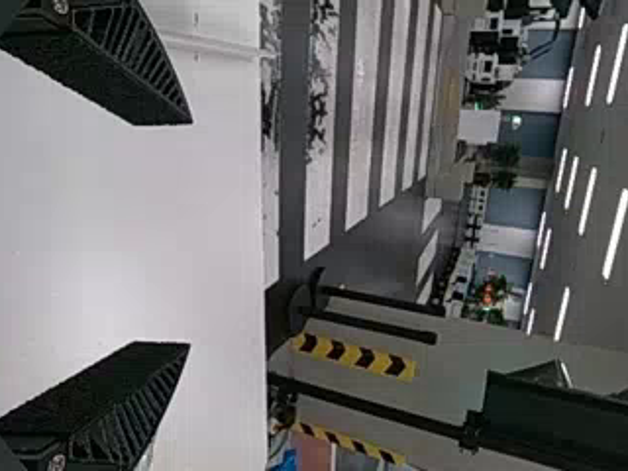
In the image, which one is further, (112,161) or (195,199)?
(195,199)

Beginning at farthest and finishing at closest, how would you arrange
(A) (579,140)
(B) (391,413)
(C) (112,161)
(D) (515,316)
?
(D) (515,316) > (A) (579,140) > (B) (391,413) > (C) (112,161)

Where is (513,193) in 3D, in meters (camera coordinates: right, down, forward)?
(6.692, -1.420, 13.848)

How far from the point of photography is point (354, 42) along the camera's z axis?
9.605ft

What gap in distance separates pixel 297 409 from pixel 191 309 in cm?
253.1

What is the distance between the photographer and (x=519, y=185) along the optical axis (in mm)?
13737

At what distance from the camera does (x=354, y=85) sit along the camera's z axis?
3.056m

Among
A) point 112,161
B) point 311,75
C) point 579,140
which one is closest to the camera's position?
point 112,161

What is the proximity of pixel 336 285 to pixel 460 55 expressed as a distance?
17.227ft

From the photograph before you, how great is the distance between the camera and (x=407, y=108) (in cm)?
458.0

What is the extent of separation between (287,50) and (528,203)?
13.653 m

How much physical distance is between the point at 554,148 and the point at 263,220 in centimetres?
1378.7

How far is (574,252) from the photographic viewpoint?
25.937ft

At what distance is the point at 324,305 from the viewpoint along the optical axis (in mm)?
3185

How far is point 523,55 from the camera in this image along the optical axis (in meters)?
8.741

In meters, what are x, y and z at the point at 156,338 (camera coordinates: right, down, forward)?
(-0.188, 0.124, 0.523)

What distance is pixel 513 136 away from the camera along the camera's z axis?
13.540 m

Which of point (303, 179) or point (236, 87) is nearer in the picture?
point (236, 87)

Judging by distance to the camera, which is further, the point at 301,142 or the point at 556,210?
the point at 556,210

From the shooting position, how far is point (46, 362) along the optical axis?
399mm

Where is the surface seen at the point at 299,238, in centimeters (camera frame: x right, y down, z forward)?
(-8.5, 1.8, 262.2)

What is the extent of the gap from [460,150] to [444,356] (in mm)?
7205

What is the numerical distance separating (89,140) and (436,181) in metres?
6.512
